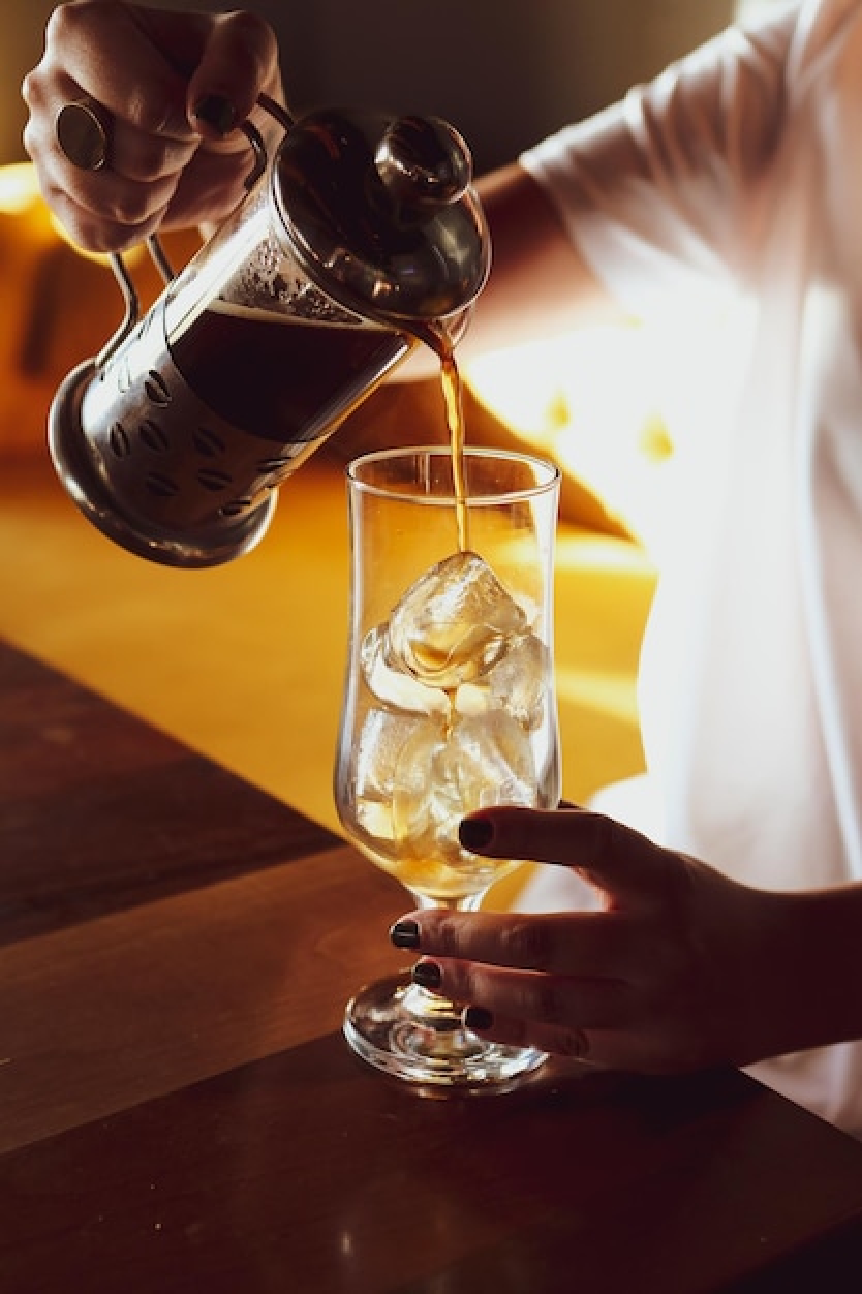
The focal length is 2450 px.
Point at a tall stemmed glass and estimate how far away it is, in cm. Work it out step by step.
Position in the image: (441, 714)
Endpoints: (422, 1080), (466, 453)
Size in pixels = √((466 − 422)² + (1080 − 453)²) = 629 px
Real size ≈ 18.5 cm
Distance from the camera = focal length × real size / size in pixels = 2450 × 18.5 / 629 = 72.1 cm
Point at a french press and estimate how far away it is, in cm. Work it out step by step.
Position in the image: (271, 333)
Endpoints: (98, 524), (453, 131)
Size in pixels = √((453 − 98)² + (524 − 131)²) = 530 px
Real size ≈ 16.1 cm
Distance from the camera = focal length × real size / size in pixels = 2450 × 16.1 / 530 = 74.4 cm
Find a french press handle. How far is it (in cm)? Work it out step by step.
Position in the image: (160, 249)
Endpoints: (96, 366), (282, 106)
Size in pixels = √((282 − 96)² + (366 − 106)²) = 320 px
Real size ≈ 11.0 cm
Distance from the camera = focal length × real size / size in pixels = 2450 × 11.0 / 320 = 84.2 cm
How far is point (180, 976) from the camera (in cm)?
75.5
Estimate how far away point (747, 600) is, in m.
1.060
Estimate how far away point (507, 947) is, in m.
0.702
